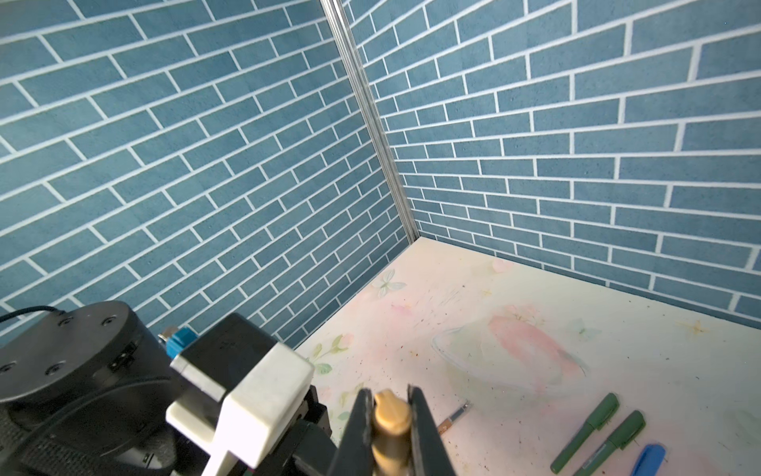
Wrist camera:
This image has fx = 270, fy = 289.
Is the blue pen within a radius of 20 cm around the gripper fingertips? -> No
